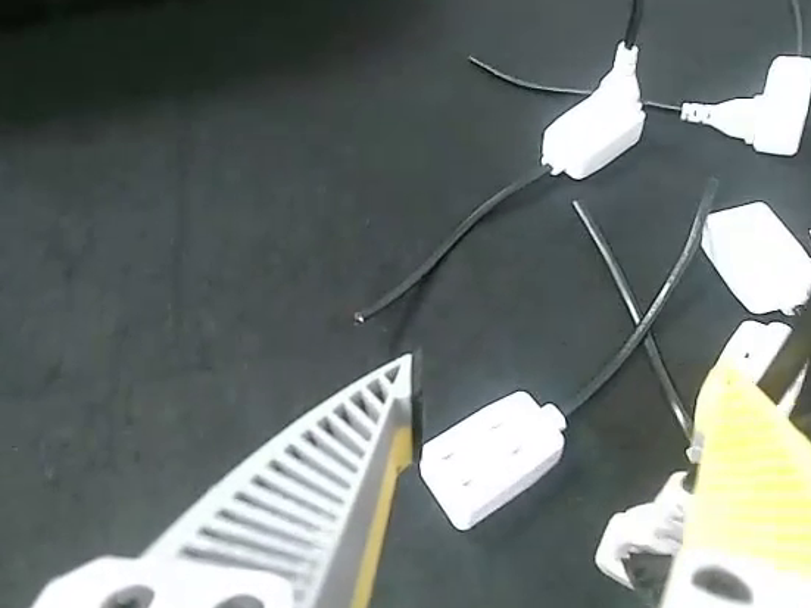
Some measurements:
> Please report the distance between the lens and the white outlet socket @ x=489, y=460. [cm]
~23.2 centimetres
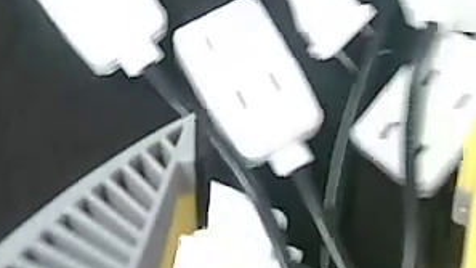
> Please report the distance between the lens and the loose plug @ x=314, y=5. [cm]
~23.8 centimetres
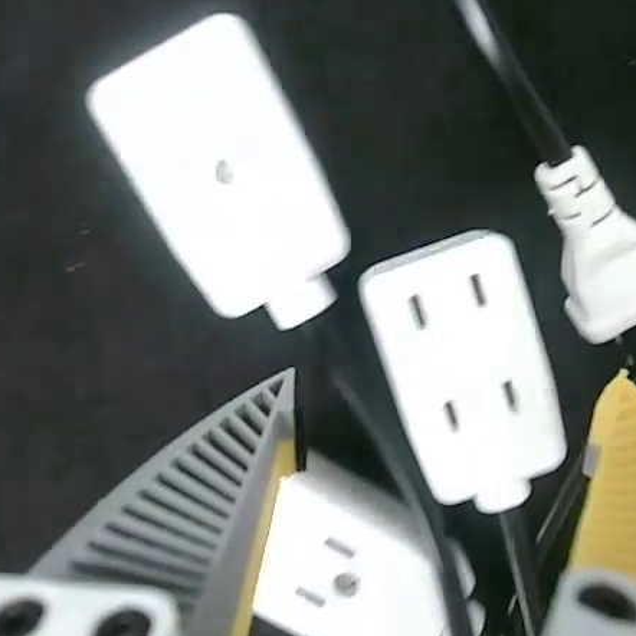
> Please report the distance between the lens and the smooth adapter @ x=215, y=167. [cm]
~10.8 centimetres
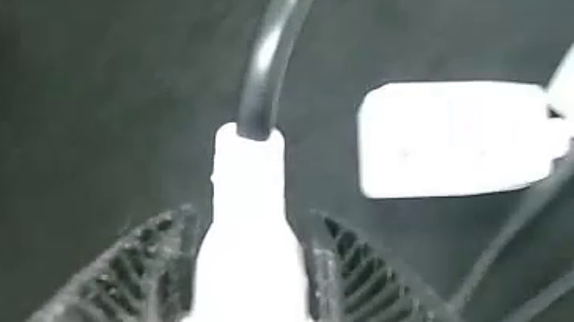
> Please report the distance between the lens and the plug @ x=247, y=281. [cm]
~12.0 centimetres
